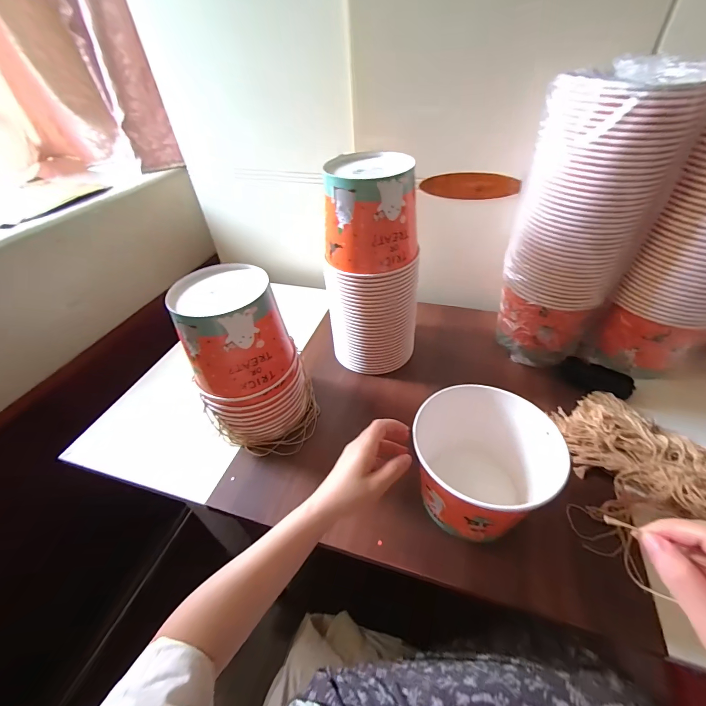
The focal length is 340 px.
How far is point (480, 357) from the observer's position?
0.68 meters

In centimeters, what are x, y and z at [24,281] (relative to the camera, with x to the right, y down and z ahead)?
(-60.6, -13.2, 63.6)

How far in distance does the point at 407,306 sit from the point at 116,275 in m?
0.81

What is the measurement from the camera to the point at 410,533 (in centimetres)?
43.6

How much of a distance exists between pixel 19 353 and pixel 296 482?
0.73m

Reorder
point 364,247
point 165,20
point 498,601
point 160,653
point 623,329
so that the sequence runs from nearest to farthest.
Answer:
point 160,653 < point 498,601 < point 364,247 < point 623,329 < point 165,20

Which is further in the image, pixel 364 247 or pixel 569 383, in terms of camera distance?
pixel 569 383

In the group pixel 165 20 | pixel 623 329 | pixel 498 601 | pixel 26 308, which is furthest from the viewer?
pixel 165 20

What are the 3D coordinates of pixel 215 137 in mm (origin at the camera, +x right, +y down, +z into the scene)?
(-385, -606, 955)

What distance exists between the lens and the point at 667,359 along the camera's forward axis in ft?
1.85

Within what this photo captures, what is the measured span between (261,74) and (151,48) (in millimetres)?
314

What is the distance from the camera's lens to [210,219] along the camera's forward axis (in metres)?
1.02

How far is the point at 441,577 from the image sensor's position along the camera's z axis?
1.339 ft

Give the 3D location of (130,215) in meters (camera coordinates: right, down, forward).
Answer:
(-0.578, -0.358, 0.889)

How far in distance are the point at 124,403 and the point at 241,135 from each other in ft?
2.76

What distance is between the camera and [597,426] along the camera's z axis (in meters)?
0.48

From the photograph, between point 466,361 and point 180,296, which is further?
point 466,361

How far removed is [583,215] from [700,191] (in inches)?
5.09

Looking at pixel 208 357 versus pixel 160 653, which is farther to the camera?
pixel 208 357

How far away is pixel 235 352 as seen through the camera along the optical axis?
0.44 metres

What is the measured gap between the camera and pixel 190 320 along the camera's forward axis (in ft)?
1.34

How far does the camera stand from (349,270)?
0.52 meters

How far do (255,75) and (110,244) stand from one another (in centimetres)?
63.6
